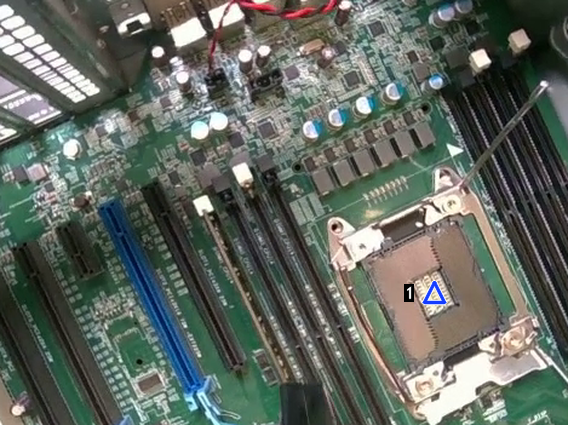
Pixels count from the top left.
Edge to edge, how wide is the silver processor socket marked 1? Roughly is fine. Roughly 8 centimetres.
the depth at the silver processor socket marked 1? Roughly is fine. Roughly 22 centimetres.
